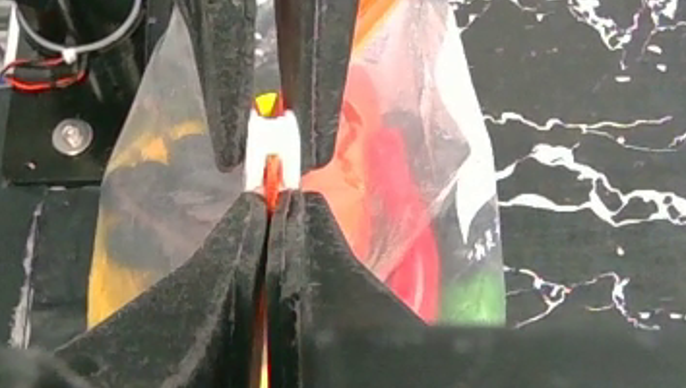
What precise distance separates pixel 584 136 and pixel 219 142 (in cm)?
32.6

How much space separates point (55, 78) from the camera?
42.3 cm

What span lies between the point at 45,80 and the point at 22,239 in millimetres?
82

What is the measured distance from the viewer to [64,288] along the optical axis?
395mm

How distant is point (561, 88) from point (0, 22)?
30.7 cm

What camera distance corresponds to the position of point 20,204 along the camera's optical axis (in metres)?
0.408

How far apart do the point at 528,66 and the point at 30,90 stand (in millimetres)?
262

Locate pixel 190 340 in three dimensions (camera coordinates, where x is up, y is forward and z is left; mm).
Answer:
(-14, 82, 15)

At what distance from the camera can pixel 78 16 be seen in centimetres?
39.5

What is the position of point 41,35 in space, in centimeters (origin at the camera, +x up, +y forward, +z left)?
(8.0, 41.7, 15.4)

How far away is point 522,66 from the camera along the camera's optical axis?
453mm

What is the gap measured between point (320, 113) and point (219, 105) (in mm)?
17

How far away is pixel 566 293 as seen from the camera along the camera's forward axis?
16.01 inches

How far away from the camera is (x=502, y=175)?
42.8 cm

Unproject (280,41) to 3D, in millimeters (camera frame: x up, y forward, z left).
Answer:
(27, 149, 11)

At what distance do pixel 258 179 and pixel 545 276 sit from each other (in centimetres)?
28.6

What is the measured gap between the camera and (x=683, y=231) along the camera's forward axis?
0.422 m

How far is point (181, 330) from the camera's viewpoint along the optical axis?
84mm

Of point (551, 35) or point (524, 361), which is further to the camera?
point (551, 35)
